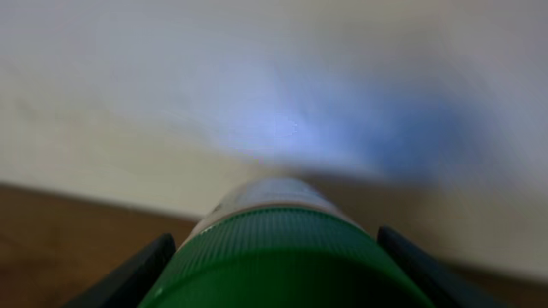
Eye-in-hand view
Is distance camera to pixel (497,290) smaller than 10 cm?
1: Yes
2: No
2
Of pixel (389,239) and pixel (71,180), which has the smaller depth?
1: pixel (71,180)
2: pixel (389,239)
2
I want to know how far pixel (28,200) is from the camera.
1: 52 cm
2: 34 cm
2
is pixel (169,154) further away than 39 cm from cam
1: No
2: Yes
1
